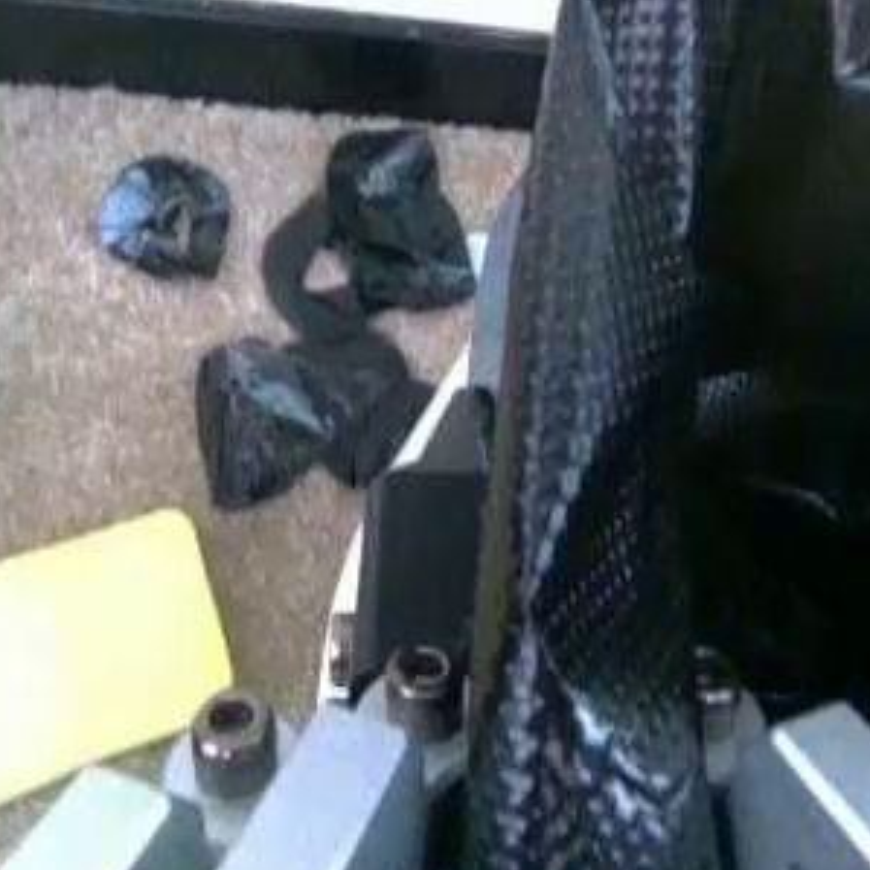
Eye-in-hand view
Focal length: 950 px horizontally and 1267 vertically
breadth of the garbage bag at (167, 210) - 6 centimetres.
